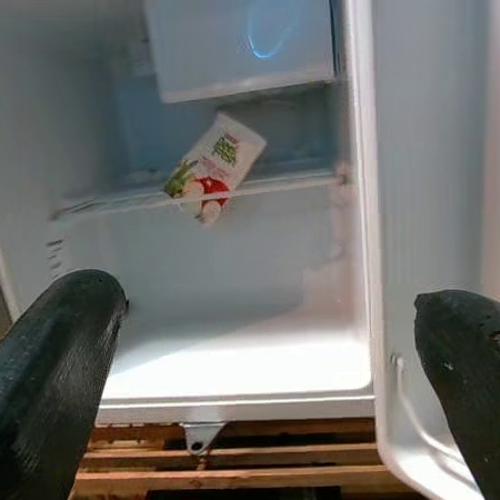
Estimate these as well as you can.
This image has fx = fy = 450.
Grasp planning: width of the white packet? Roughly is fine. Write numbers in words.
three inches
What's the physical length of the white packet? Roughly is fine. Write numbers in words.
four inches
